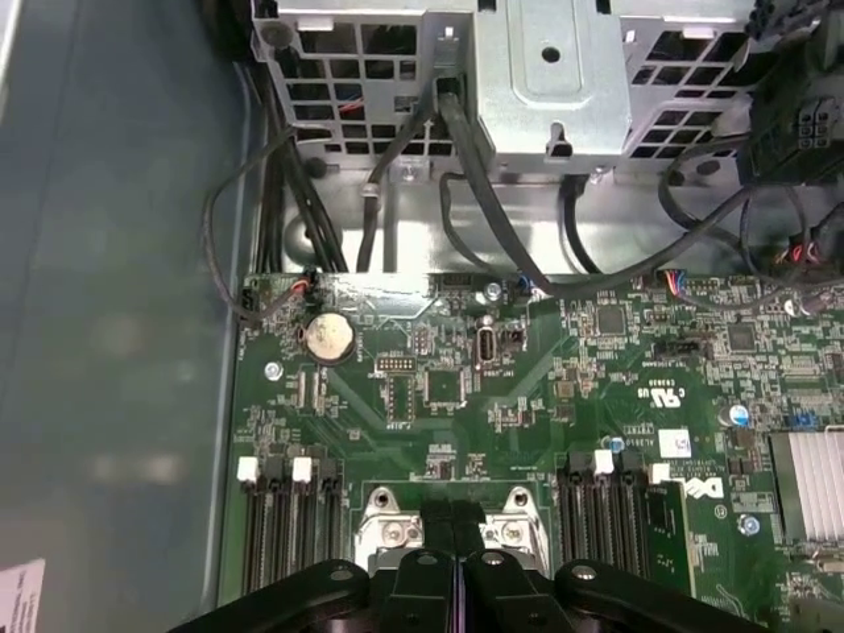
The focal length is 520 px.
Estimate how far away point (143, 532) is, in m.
0.150
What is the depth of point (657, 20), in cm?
17.6
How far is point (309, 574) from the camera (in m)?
0.108
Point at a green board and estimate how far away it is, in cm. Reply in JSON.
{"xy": [628, 363], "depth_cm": 22.8}
